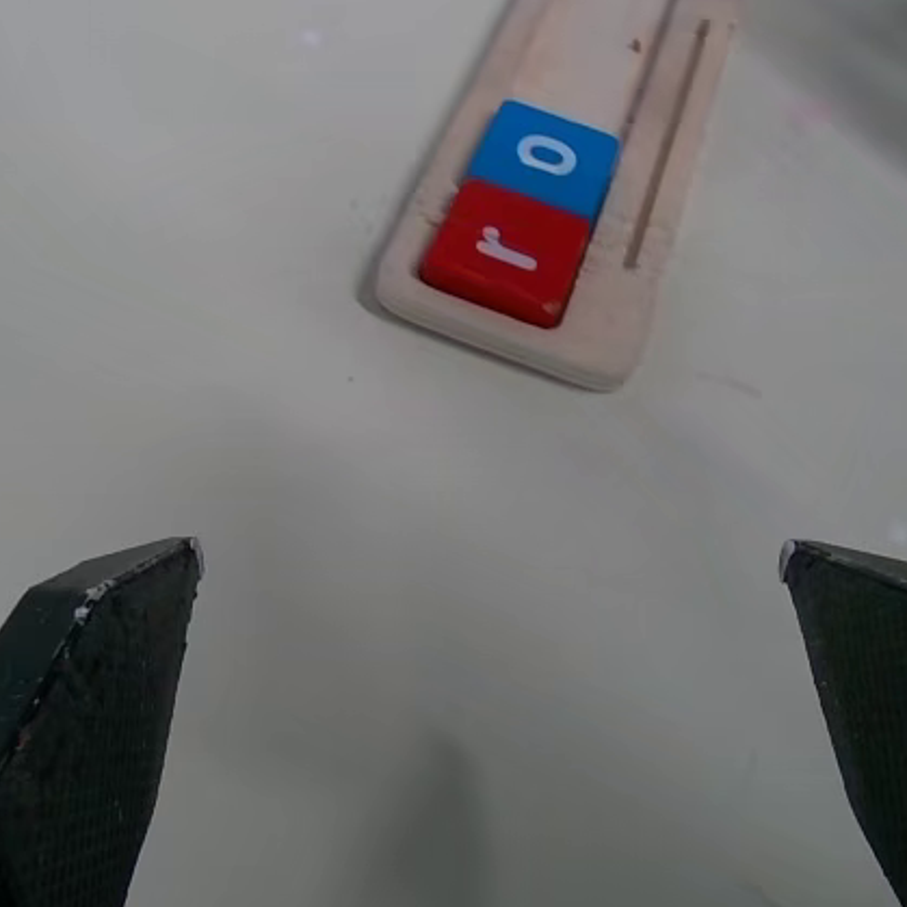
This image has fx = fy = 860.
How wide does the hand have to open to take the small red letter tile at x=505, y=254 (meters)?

0.03 meters

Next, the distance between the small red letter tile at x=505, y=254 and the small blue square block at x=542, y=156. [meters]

0.03 meters

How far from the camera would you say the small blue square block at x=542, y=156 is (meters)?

0.20 meters

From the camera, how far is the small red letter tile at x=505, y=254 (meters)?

0.19 meters

